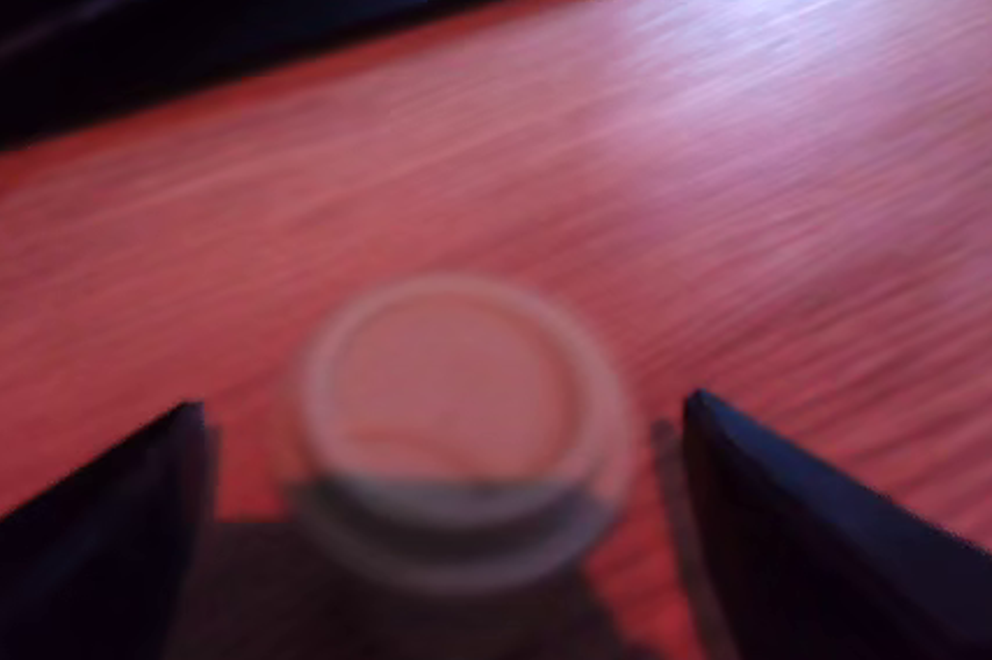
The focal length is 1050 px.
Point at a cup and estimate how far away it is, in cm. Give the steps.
Pixel: (454, 426)
Opposite edges: (323, 551), (603, 356)
Size in the image = √((603 - 323)² + (551 - 356)²) = 341 px
Actual size ≈ 3.4 cm
Depth = focal length × actual size / size in the image = 1050 × 3.4 / 341 = 10.5 cm
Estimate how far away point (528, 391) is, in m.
0.105
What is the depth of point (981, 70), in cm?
20.2
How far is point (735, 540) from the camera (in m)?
0.113
